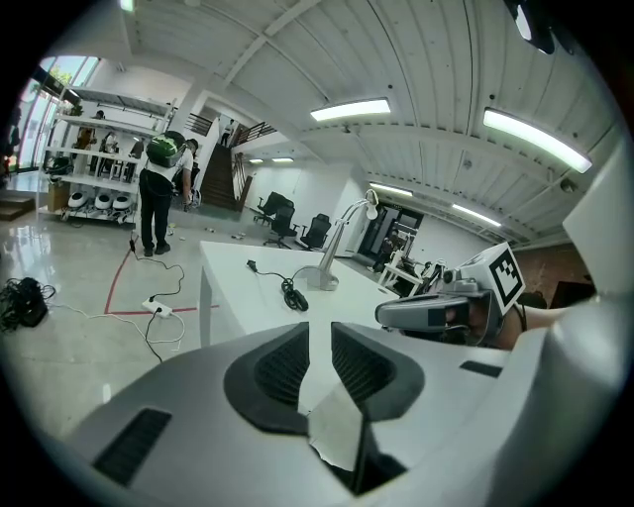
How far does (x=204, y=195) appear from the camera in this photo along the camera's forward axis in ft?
11.642

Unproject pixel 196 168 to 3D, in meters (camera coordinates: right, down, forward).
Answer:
(-3.311, -2.297, 3.074)

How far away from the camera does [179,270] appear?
1.238 meters

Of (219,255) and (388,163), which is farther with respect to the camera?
(388,163)

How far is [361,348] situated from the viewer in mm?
75

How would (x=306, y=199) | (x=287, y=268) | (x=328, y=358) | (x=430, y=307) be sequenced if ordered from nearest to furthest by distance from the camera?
(x=430, y=307), (x=328, y=358), (x=287, y=268), (x=306, y=199)

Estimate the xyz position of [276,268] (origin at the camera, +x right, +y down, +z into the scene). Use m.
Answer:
(-0.150, 0.059, 0.529)

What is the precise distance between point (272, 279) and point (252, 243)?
2878mm

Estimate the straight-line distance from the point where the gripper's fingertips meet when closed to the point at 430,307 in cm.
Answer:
12.0

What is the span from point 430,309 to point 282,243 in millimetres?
3498

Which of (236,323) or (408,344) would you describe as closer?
(408,344)

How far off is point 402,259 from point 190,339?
265.8cm

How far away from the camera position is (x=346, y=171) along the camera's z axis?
3.679 m

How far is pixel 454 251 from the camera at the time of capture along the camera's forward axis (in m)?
3.585

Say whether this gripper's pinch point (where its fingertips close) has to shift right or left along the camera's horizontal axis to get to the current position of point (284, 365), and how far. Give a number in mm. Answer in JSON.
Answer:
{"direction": "left", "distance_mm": 28}

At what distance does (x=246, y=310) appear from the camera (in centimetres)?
28.0

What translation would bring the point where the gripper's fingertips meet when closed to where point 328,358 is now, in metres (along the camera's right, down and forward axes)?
(0.011, 0.142, 0.130)

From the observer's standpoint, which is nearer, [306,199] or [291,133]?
[291,133]

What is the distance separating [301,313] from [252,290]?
5.42 inches

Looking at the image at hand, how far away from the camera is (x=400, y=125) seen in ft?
5.594

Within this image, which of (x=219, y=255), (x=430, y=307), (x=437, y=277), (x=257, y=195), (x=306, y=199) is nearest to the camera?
(x=430, y=307)

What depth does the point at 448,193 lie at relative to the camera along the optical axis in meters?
2.783

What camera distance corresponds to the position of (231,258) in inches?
17.93

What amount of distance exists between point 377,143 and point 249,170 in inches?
206.38

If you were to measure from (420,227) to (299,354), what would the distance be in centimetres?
530.6

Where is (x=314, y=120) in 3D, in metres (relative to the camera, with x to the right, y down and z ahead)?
(-0.071, -2.676, 2.416)

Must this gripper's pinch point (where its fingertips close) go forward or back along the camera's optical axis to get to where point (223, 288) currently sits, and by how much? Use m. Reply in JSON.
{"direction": "forward", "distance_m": 0.198}
